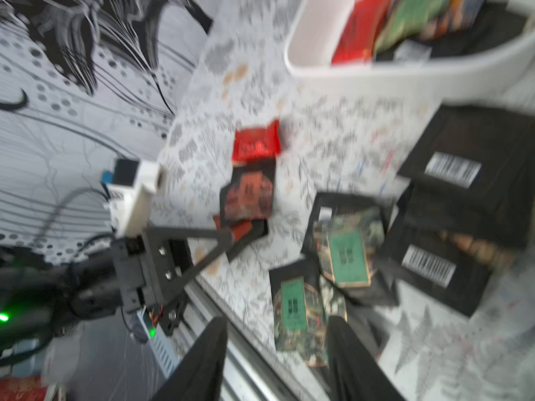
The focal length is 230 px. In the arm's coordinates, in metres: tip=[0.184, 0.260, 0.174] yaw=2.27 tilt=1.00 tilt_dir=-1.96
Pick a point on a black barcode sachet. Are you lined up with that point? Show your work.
Black barcode sachet: at (437, 269)
Going straight down, the gripper lands at: (377, 310)
Offset right in the picture ~ 0.056 m
Offset up in the picture ~ 0.033 m
Picture right, in the arm's axes = (cos(yaw), sin(yaw)) = (cos(2.27), sin(2.27)) = (-0.644, 0.765)
Picture up, in the arm's axes = (-sin(yaw), cos(yaw)) = (-0.765, -0.644)
Move = offset right * picture right + offset up * picture up = 0.056 * (-0.644, 0.765) + 0.033 * (-0.765, -0.644) = (-0.061, 0.022) m
New position = tip + move = (0.184, 0.260) + (-0.061, 0.022) = (0.123, 0.282) m
Length of the move = sqrt((-0.061)**2 + 0.022**2) = 0.065 m
Lined up (within 0.02 m)? 0.065 >= 0.02, so no
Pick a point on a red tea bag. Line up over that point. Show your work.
Red tea bag: at (256, 144)
Going straight down, the gripper lands at: (377, 310)
Offset right in the picture ~ -0.133 m
Offset up in the picture ~ 0.211 m
Picture right, in the arm's axes = (cos(yaw), sin(yaw)) = (cos(2.27), sin(2.27)) = (-0.644, 0.765)
Picture up, in the arm's axes = (-sin(yaw), cos(yaw)) = (-0.765, -0.644)
Move = offset right * picture right + offset up * picture up = -0.133 * (-0.644, 0.765) + 0.211 * (-0.765, -0.644) = (-0.076, -0.238) m
New position = tip + move = (0.184, 0.260) + (-0.076, -0.238) = (0.108, 0.022) m
Length of the move = sqrt((-0.076)**2 + (-0.238)**2) = 0.250 m
Lined up already (within 0.02 m)? 0.250 >= 0.02, so no
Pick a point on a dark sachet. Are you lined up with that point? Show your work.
Dark sachet: at (247, 195)
Going straight down, the gripper lands at: (377, 310)
Offset right in the picture ~ -0.159 m
Offset up in the picture ~ 0.142 m
Picture right, in the arm's axes = (cos(yaw), sin(yaw)) = (cos(2.27), sin(2.27)) = (-0.644, 0.765)
Picture up, in the arm's axes = (-sin(yaw), cos(yaw)) = (-0.765, -0.644)
Move = offset right * picture right + offset up * picture up = -0.159 * (-0.644, 0.765) + 0.142 * (-0.765, -0.644) = (-0.006, -0.213) m
New position = tip + move = (0.184, 0.260) + (-0.006, -0.213) = (0.178, 0.047) m
Length of the move = sqrt((-0.006)**2 + (-0.213)**2) = 0.213 m
Lined up (within 0.02 m)? 0.213 >= 0.02, so no
